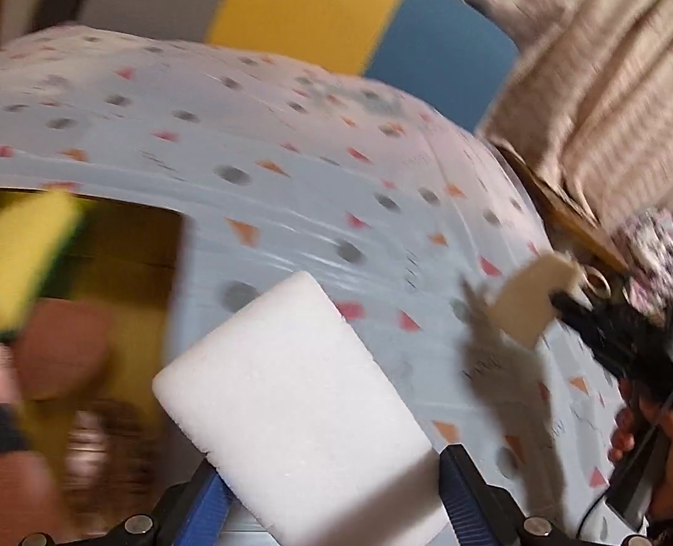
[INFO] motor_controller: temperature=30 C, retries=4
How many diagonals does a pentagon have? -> A pentagon has five diagonals.
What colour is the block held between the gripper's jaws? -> It is white.
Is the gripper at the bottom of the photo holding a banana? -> No, it is holding a white block.
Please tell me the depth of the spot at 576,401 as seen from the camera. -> 39.3 centimetres
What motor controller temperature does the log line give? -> 30 C
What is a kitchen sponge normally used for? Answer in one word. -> Cleaning
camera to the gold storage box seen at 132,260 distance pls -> 25.0 centimetres
